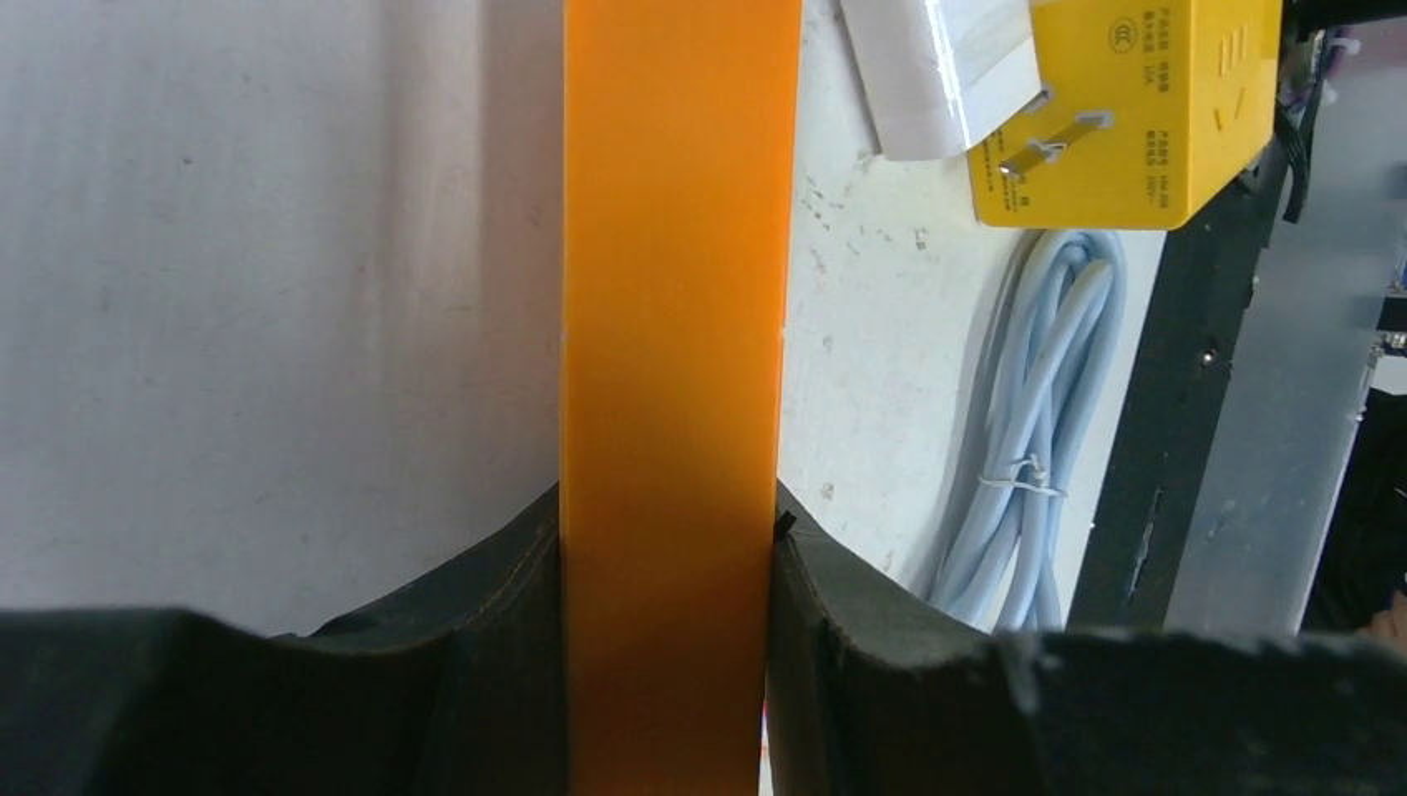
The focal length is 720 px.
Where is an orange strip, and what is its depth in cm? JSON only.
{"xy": [681, 67], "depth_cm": 9.1}
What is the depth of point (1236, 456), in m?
0.448
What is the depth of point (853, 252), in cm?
19.2
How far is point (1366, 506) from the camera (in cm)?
90.2
